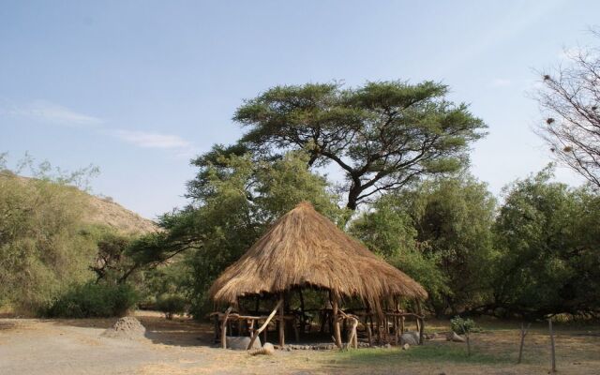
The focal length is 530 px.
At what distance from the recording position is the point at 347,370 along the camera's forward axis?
31.2 feet

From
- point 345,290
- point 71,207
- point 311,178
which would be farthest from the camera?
point 311,178

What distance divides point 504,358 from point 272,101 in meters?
13.7

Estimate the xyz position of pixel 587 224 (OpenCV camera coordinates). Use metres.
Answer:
(9.73, 1.25, 18.03)

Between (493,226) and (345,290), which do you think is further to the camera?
(493,226)

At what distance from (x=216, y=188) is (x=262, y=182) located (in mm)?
1639

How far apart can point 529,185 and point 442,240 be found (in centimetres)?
426

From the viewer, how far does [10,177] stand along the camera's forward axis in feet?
49.6

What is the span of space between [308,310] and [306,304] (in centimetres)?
275

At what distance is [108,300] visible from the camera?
21.9 metres

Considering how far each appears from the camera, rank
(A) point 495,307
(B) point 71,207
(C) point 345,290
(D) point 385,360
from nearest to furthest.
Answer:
1. (D) point 385,360
2. (C) point 345,290
3. (B) point 71,207
4. (A) point 495,307

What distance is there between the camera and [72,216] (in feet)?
50.9

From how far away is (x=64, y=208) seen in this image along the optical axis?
1537 centimetres

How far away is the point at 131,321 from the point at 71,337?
1584 millimetres

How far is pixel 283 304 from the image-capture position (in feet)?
46.2

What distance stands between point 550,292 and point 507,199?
3.94m

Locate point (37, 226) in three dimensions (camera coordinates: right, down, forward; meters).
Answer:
(-7.28, 1.08, 14.73)

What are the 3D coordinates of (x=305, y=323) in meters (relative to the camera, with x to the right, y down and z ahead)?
(0.16, 4.34, 16.94)

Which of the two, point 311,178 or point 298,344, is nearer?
point 298,344

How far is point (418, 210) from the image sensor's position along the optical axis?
2269 centimetres

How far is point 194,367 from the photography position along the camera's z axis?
9.82 metres

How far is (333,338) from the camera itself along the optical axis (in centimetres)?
1483

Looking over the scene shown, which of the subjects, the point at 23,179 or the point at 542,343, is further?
the point at 23,179
